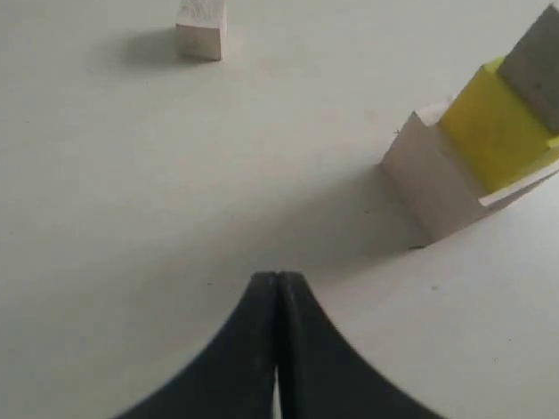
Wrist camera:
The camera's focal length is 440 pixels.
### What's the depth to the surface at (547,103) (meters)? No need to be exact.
About 0.23 m.

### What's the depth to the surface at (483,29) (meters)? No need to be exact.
About 0.45 m.

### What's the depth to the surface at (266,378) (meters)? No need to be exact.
About 0.07 m.

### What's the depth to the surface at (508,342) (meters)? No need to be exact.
About 0.33 m.

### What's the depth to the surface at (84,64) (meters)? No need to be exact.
About 0.39 m.

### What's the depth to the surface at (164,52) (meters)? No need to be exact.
About 0.41 m.

